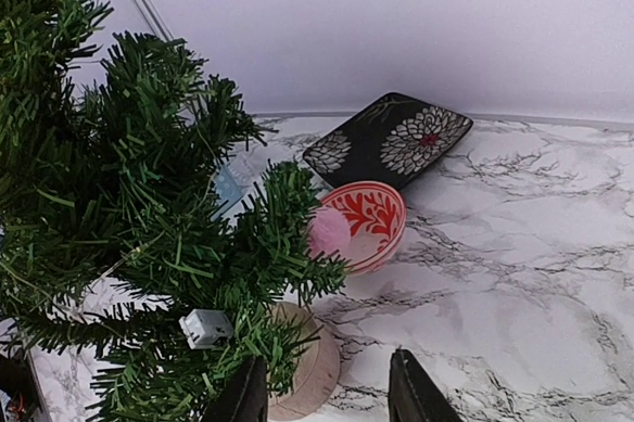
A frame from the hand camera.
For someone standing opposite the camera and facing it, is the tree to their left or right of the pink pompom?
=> right
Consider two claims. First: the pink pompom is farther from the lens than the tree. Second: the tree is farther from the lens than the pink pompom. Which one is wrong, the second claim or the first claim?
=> the second claim
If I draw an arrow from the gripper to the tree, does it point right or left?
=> left
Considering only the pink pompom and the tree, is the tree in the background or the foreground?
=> the foreground
